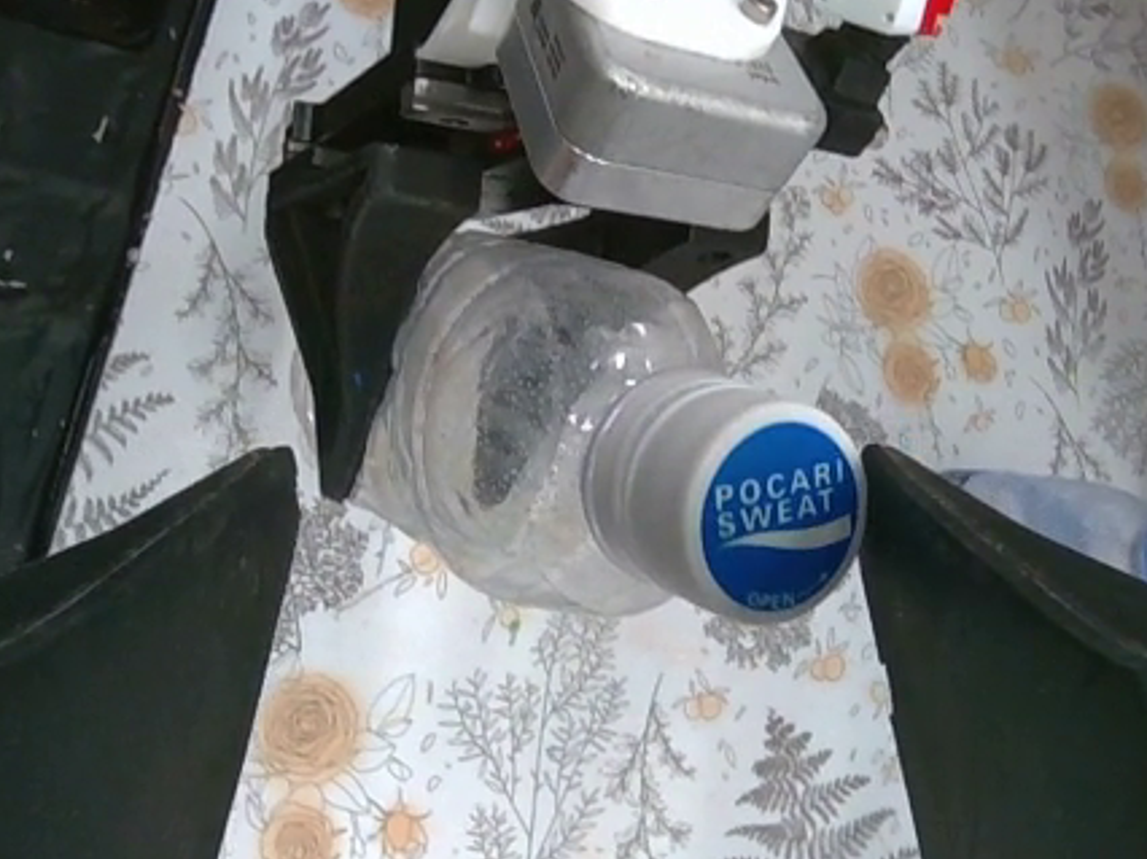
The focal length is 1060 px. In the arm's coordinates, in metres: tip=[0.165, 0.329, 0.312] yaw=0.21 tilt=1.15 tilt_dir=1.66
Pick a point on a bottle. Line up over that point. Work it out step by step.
Bottle: at (566, 445)
Spot straight below the gripper: (570, 474)
Error right in the image ≈ 0.000 m
Error up in the image ≈ 0.005 m
Image right, in the arm's axes = (cos(yaw), sin(yaw)) = (cos(0.21), sin(0.21)) = (0.978, 0.208)
Image up, in the arm's axes = (-sin(yaw), cos(yaw)) = (-0.208, 0.978)
Move = error right × image right + error up × image up = 0.000 × (0.978, 0.208) + 0.005 × (-0.208, 0.978) = (-0.001, 0.005) m
Target = tip + move = (0.165, 0.329) + (-0.001, 0.005) = (0.164, 0.334) m
Length of the move = √((-0.001)² + 0.005²) = 0.005 m
Lined up before moving (within 0.02 m)? 0.005 < 0.02, so yes
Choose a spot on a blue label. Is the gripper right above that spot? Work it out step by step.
Blue label: at (782, 502)
Spot straight below the gripper: (570, 474)
Error right in the image ≈ 0.021 m
Error up in the image ≈ -0.006 m
Image right, in the arm's axes = (cos(yaw), sin(yaw)) = (cos(0.21), sin(0.21)) = (0.978, 0.208)
Image up, in the arm's axes = (-sin(yaw), cos(yaw)) = (-0.208, 0.978)
Move = error right × image right + error up × image up = 0.021 × (0.978, 0.208) + (-0.006) × (-0.208, 0.978) = (0.022, -0.001) m
Target = tip + move = (0.165, 0.329) + (0.022, -0.001) = (0.187, 0.328) m
Length of the move = √(0.022² + (-0.001)²) = 0.022 m
Lined up (within 0.02 m)? 0.022 ≥ 0.02, so no
